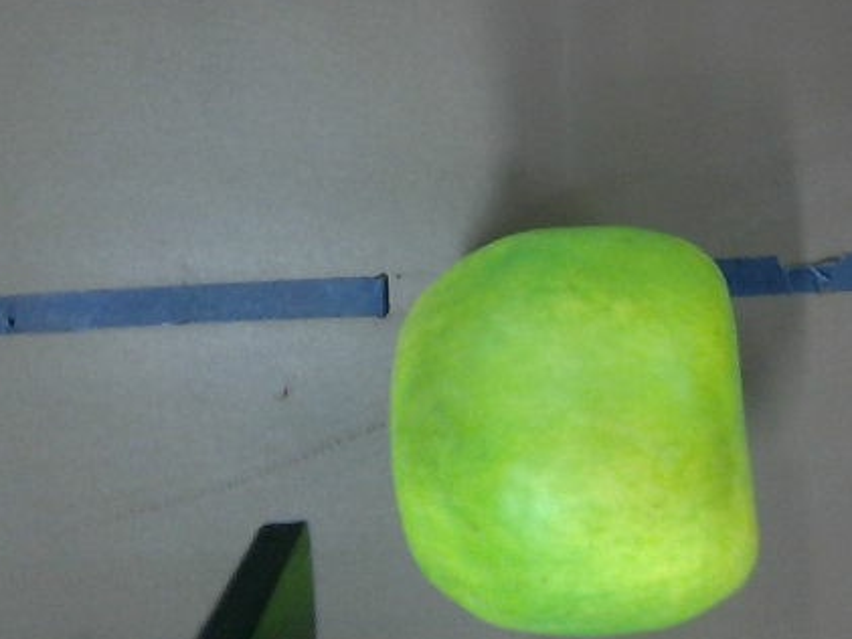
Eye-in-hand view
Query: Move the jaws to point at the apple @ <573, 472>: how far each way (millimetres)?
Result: The offset is 3 millimetres left and 10 millimetres up.
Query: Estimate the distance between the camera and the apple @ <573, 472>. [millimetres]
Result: It's 163 millimetres away.
